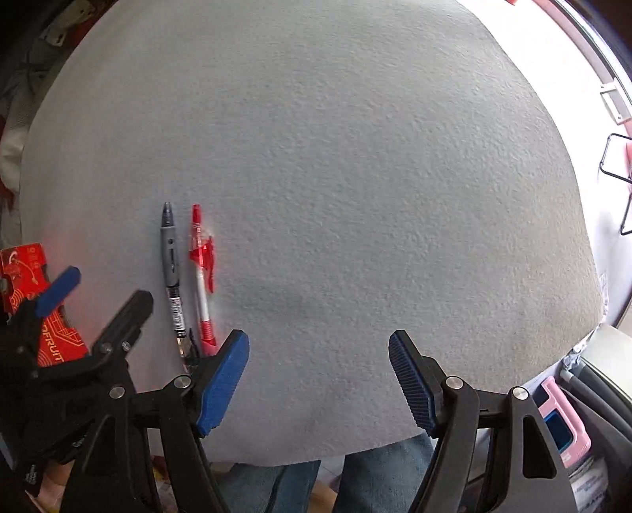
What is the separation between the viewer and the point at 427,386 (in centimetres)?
6.9

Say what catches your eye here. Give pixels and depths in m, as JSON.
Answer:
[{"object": "grey pen", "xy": [171, 268], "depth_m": 0.144}, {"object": "red pen", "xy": [202, 272], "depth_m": 0.139}]

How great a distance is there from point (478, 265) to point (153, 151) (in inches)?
9.16

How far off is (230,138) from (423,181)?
116mm

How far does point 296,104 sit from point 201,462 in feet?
0.539

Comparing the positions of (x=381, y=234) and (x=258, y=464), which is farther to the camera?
(x=258, y=464)

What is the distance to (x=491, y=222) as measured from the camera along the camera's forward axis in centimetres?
11.8

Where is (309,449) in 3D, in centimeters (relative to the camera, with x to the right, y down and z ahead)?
(-0.7, 14.6, 16.0)

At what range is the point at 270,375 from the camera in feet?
0.498

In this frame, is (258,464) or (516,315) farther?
(258,464)

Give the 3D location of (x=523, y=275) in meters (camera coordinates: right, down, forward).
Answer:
(0.134, 0.004, 0.119)

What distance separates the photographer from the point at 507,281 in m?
0.122

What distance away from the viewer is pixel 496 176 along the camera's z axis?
112 millimetres

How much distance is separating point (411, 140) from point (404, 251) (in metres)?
0.063

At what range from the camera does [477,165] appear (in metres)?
0.113

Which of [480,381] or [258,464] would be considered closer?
[480,381]

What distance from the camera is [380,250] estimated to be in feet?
0.424

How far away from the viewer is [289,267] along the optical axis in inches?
5.40
